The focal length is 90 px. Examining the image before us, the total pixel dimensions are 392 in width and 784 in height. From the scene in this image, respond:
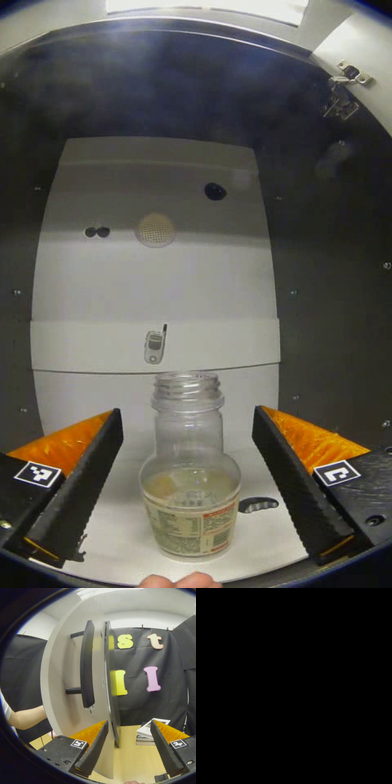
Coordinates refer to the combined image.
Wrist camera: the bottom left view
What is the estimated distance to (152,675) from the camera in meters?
0.725

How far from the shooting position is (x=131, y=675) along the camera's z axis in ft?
2.669

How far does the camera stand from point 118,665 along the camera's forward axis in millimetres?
853

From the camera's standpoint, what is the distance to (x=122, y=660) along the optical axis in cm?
84.2

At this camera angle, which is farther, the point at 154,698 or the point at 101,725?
the point at 154,698

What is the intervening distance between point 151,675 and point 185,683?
41.6cm

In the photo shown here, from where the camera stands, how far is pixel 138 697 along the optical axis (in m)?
0.779

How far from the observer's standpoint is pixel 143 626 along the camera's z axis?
0.784m

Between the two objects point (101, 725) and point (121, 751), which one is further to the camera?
point (121, 751)

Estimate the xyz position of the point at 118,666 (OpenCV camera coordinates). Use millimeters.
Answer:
(205, -224, 851)

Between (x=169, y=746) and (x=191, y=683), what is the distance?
94.7 centimetres

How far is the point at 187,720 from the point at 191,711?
153 mm

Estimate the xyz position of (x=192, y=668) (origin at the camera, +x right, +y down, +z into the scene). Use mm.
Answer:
(871, -210, 439)

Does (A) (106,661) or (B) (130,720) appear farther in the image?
(B) (130,720)

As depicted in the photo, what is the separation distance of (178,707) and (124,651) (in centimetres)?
92.9

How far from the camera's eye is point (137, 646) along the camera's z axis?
80.4 centimetres

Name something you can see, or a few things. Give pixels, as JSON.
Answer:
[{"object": "open door", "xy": [68, 697]}, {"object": "short sleeve", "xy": [5, 708]}, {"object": "worktop", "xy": [131, 759]}]

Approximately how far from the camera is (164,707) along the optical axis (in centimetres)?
67.9
